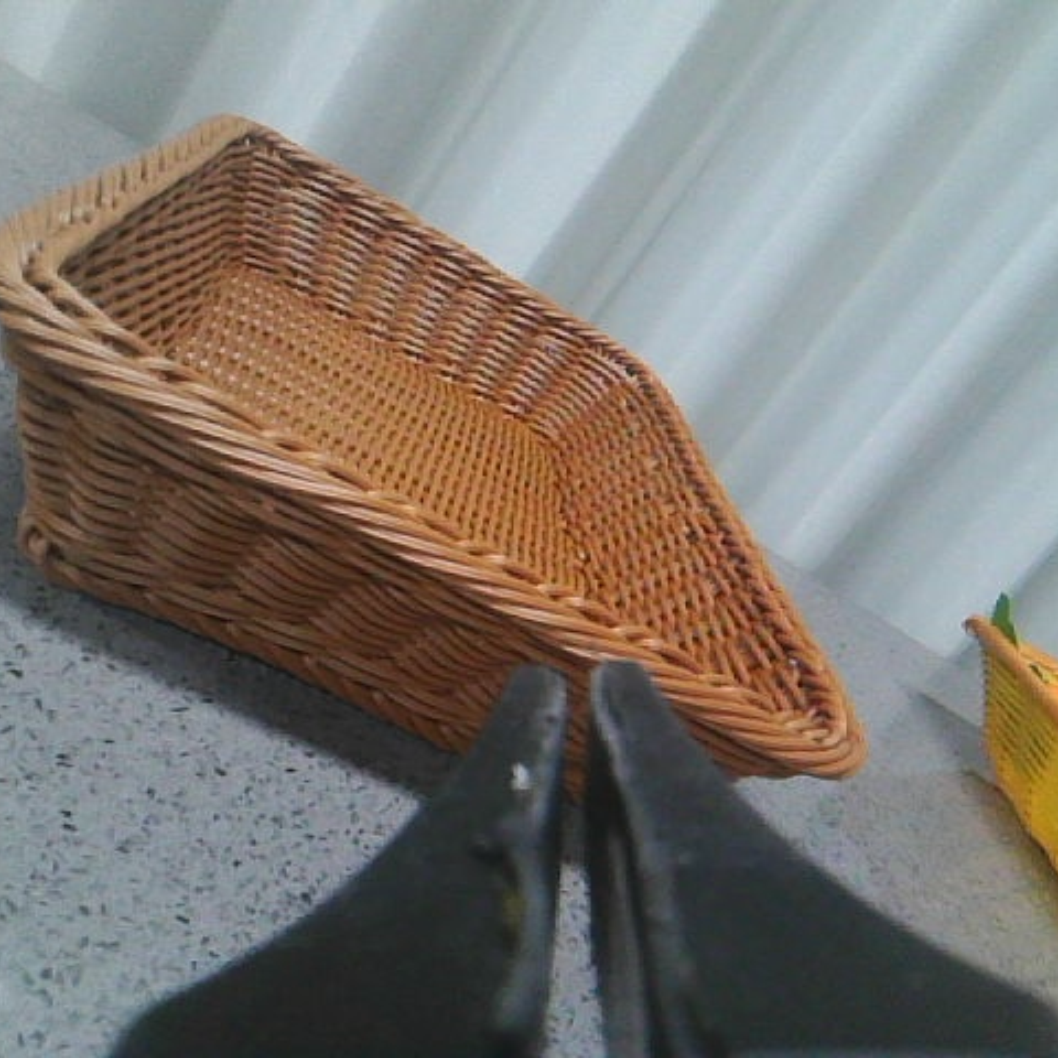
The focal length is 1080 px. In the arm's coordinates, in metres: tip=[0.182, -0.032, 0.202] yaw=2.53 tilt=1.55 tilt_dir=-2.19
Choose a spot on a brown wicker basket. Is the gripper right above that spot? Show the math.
Brown wicker basket: at (375, 508)
Going straight down, the gripper lands: below the picture
Gap right in the picture ~ -0.023 m
Gap up in the picture ~ 0.108 m
Picture right, in the arm's axes = (cos(yaw), sin(yaw)) = (cos(2.53), sin(2.53)) = (-0.819, 0.574)
Picture up, in the arm's axes = (-sin(yaw), cos(yaw)) = (-0.574, -0.819)
Move = gap right * picture right + gap up * picture up = -0.023 * (-0.819, 0.574) + 0.108 * (-0.574, -0.819) = (-0.043, -0.102) m
Target = tip + move = (0.182, -0.032) + (-0.043, -0.102) = (0.139, -0.134) m
Length of the move = sqrt((-0.043)**2 + (-0.102)**2) = 0.111 m
Lined up (within 0.02 m)? 0.111 >= 0.02, so no
